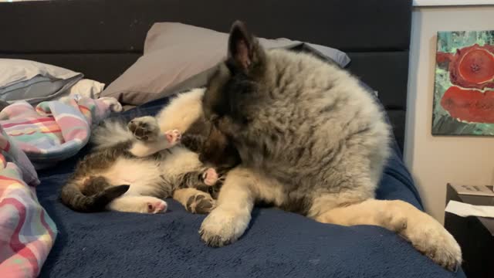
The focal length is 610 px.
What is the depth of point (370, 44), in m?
1.932
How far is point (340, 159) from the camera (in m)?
1.175
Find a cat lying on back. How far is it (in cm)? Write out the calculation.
Location: (149, 163)
Edges: (61, 192), (223, 140)
Size in the image = √((223 − 61)² + (192 − 140)²) = 170 px
Actual size ≈ 36.7 cm
Depth = focal length × actual size / size in the image = 610 × 36.7 / 170 = 131.7 cm
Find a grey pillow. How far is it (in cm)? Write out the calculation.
Location: (187, 62)
Edges: (101, 94), (342, 52)
Size in the image = √((342 − 101)² + (94 − 52)²) = 245 px
Actual size ≈ 69.2 cm
Depth = focal length × actual size / size in the image = 610 × 69.2 / 245 = 172.3 cm
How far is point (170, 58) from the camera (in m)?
1.750
